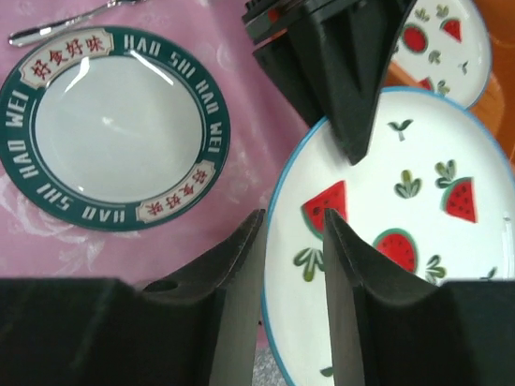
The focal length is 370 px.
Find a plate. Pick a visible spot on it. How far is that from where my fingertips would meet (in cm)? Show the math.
Where the fingertips would meet: pixel (294, 218), depth ≈ 14.9 cm
Plate: pixel (115, 129), depth ≈ 35.4 cm
Forward = object depth − fingertip depth = 35.4 − 14.9 = 20.5 cm
Right of the fingertips ≈ -17.5 cm
Down from the fingertips ≈ -5.9 cm
Distance = √(forward² + right² + down²) = √(20.5² + (-17.5)² + (-5.9)²) = 27.6 cm
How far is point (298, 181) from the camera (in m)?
0.192
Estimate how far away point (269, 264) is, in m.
0.183
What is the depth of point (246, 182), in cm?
39.8
